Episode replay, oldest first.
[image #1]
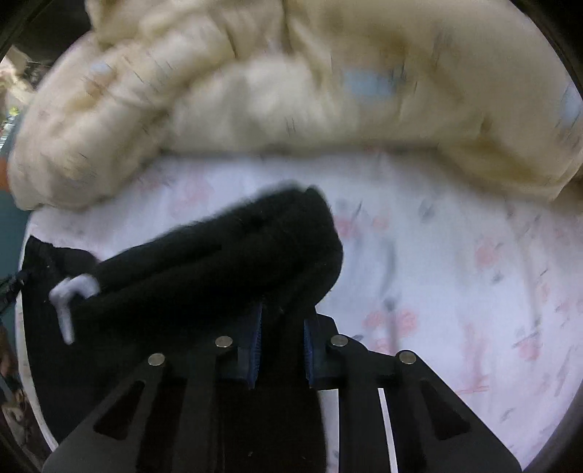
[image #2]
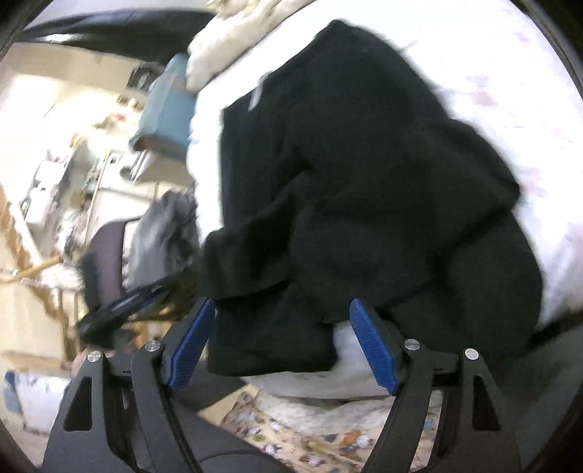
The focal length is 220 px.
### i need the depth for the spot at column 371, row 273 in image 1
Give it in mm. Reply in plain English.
The picture puts the spot at column 371, row 273 in image 1 at a depth of 133 mm.

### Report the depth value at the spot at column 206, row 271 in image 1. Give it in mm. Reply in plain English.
Seen from the camera, the spot at column 206, row 271 in image 1 lies at a depth of 119 mm.

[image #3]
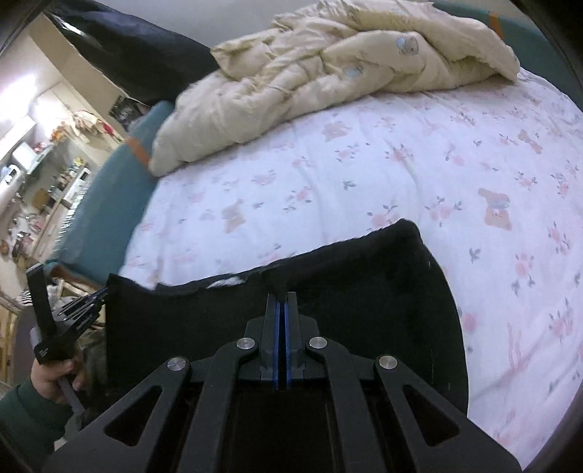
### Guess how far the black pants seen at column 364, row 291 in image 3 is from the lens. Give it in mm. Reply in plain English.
The distance between the lens and the black pants seen at column 364, row 291 in image 3 is 207 mm.

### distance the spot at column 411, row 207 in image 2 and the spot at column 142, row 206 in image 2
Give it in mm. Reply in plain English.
Measured point to point, the spot at column 411, row 207 in image 2 and the spot at column 142, row 206 in image 2 are 2936 mm apart.

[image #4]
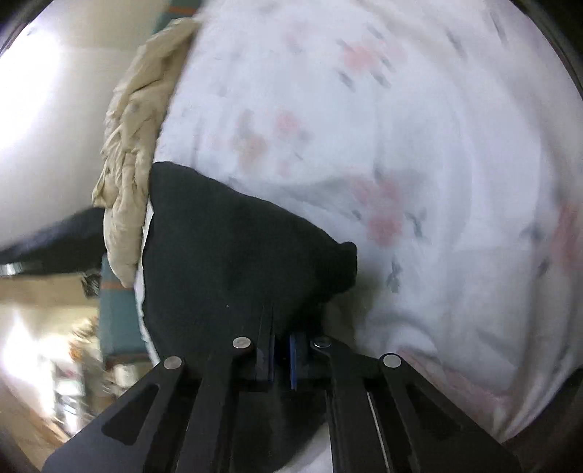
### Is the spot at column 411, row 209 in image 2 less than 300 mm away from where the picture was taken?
yes

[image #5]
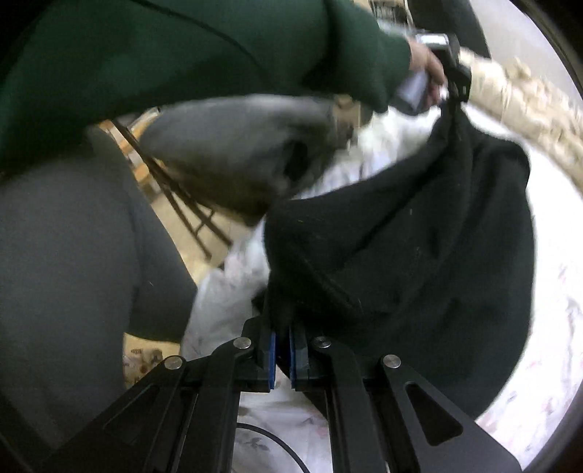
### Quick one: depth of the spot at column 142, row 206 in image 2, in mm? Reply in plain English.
The range from the camera to the spot at column 142, row 206 in image 2 is 2391 mm.

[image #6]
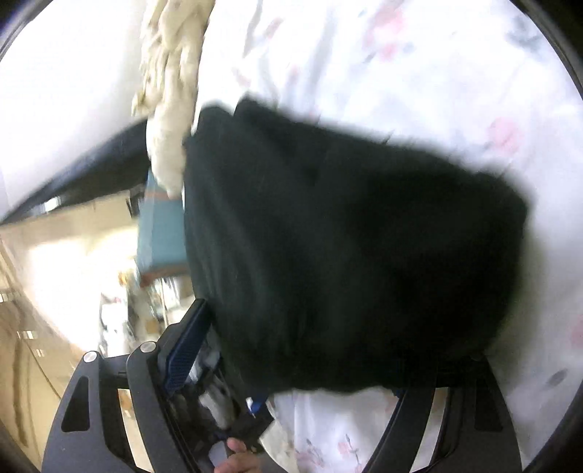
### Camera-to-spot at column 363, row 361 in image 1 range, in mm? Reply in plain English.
Along the camera's viewing axis, the spot at column 363, row 361 in image 1 is 66 mm out.

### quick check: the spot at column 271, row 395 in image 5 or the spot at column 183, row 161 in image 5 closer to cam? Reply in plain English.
Comparing the spot at column 271, row 395 in image 5 with the spot at column 183, row 161 in image 5, the nearer to the camera is the spot at column 271, row 395 in image 5.

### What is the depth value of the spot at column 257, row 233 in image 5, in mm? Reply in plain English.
Looking through the camera, the spot at column 257, row 233 in image 5 is about 261 mm away.

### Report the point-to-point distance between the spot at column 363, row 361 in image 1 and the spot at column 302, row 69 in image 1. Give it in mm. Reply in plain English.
In the real scene, the spot at column 363, row 361 in image 1 and the spot at column 302, row 69 in image 1 are separated by 169 mm, point to point.

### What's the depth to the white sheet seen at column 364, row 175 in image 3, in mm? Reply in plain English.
The picture puts the white sheet seen at column 364, row 175 in image 3 at a depth of 303 mm.

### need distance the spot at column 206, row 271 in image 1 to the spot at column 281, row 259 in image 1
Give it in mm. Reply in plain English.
In the real scene, the spot at column 206, row 271 in image 1 and the spot at column 281, row 259 in image 1 are separated by 43 mm, point to point.

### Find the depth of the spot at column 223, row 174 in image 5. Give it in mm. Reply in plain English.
The spot at column 223, row 174 in image 5 has a depth from the camera of 255 mm.

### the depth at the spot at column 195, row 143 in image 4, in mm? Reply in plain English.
The scene depth at the spot at column 195, row 143 in image 4 is 299 mm.

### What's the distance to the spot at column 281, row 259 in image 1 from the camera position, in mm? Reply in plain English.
The spot at column 281, row 259 in image 1 sits 123 mm from the camera.

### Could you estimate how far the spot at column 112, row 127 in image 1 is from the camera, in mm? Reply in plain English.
In camera coordinates, the spot at column 112, row 127 in image 1 has a depth of 133 mm.

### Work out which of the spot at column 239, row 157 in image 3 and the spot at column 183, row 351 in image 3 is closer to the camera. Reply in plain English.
Weighing the spot at column 239, row 157 in image 3 against the spot at column 183, row 351 in image 3 for camera distance, the nearer is the spot at column 183, row 351 in image 3.

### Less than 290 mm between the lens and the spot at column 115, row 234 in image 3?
no

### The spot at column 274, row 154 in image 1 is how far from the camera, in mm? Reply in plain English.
The z-distance from the camera to the spot at column 274, row 154 in image 1 is 175 mm.

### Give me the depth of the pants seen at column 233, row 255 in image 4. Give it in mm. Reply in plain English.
The z-distance from the camera to the pants seen at column 233, row 255 in image 4 is 163 mm.

